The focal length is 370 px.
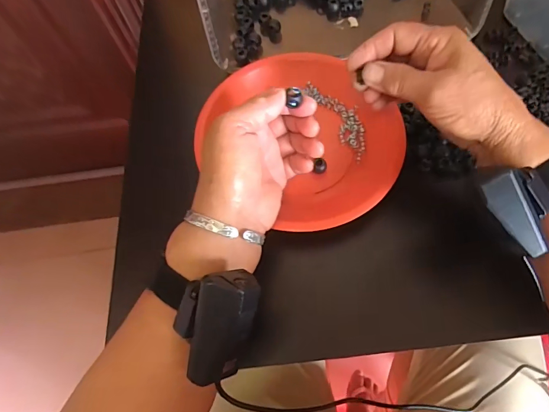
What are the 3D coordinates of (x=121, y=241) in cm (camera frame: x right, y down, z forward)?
(-14.0, 3.3, 36.2)

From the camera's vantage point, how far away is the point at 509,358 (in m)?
0.430

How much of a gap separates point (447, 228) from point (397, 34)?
198mm

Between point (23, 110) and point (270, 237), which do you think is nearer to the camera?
point (270, 237)

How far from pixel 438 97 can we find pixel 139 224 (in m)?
0.293

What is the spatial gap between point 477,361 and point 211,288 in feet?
1.241

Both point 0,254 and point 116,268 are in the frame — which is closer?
point 116,268

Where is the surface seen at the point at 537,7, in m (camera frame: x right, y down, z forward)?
(0.298, -0.225, 0.399)

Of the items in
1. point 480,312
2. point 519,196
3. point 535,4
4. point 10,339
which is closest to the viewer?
point 519,196

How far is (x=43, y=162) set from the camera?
1.402 m

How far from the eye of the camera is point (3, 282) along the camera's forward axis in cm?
116.7

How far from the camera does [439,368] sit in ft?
1.506

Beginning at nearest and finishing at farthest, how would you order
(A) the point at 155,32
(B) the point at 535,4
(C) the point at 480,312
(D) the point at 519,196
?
1. (D) the point at 519,196
2. (C) the point at 480,312
3. (B) the point at 535,4
4. (A) the point at 155,32

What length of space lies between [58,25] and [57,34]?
0.030m

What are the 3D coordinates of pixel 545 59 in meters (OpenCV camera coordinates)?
(0.304, -0.165, 0.394)

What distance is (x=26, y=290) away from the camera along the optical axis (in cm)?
120.1

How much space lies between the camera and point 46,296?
1228 millimetres

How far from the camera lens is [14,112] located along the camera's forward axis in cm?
104.4

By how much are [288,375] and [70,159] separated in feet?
4.347

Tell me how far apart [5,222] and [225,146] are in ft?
3.959

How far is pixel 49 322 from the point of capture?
122.3cm

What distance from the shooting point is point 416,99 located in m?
0.267

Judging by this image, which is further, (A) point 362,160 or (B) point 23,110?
(B) point 23,110
